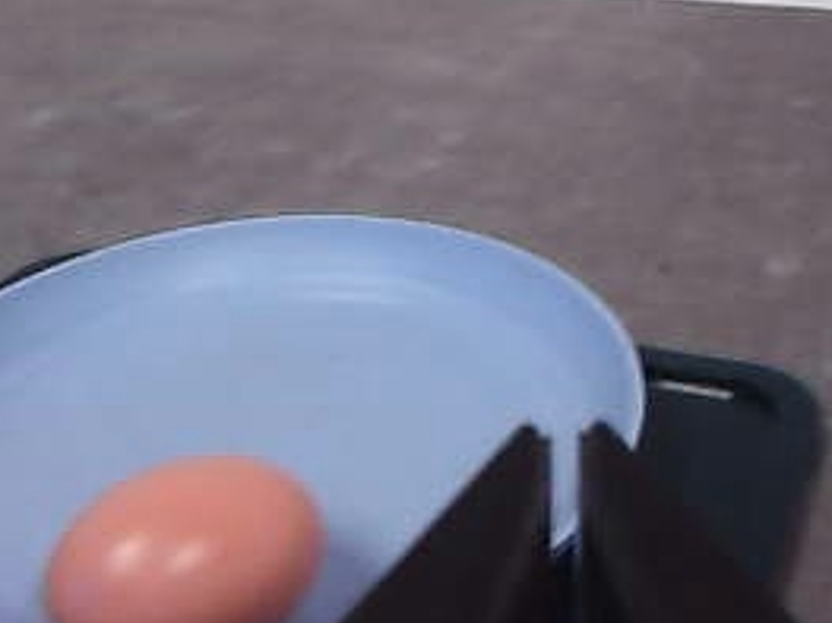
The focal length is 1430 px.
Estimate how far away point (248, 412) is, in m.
0.400
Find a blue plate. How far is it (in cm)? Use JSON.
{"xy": [352, 349], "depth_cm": 42.5}
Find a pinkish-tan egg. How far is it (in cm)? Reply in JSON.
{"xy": [191, 555], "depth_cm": 29.6}
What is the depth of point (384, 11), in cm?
74.7
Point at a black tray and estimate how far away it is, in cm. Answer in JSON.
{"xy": [732, 428], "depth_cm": 39.9}
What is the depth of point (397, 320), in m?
0.435
